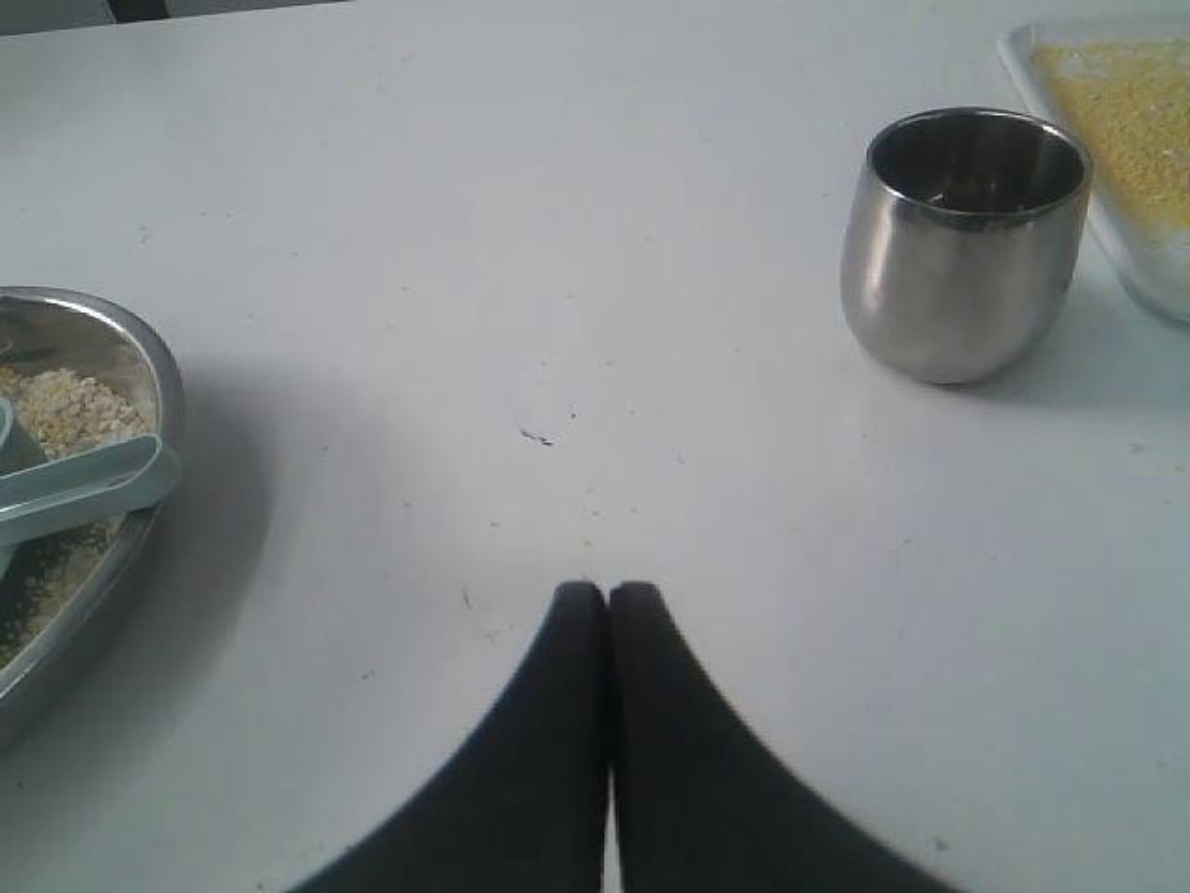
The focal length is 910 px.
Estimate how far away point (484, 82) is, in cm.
54.3
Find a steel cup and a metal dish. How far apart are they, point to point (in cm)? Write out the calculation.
Steel cup: pixel (958, 252), depth ≈ 28.1 cm
Metal dish: pixel (158, 382), depth ≈ 30.1 cm
Difference across the image ≈ 25.6 cm
Depth difference = 30.1 - 28.1 = 2.0 cm
Straight-line distance = √(difference across the image² + depth difference²) = √(25.6² + 2.0²) = 25.7 cm
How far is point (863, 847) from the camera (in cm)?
6.4
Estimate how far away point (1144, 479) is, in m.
0.292
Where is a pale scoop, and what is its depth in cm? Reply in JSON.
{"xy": [84, 488], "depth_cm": 26.7}
